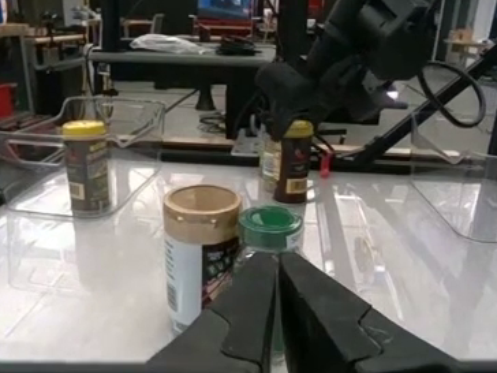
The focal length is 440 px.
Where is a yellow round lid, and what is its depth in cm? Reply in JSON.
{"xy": [78, 127], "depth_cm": 52.4}
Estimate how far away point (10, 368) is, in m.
0.04
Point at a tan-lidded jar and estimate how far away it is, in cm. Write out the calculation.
Position in the image: (202, 206)
Edge pixels: (165, 258), (234, 258)
Apparent span = 234 − 165 = 69 px
Real span ≈ 4.9 cm
Depth = focal length × real span / apparent span = 440 × 4.9 / 69 = 31.2 cm
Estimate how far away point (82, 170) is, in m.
0.53
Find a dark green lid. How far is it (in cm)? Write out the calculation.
Position in the image: (269, 224)
Edge pixels: (239, 228), (301, 228)
Apparent span = 301 − 239 = 62 px
Real span ≈ 3.9 cm
Depth = focal length × real span / apparent span = 440 × 3.9 / 62 = 27.7 cm
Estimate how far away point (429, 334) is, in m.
0.37
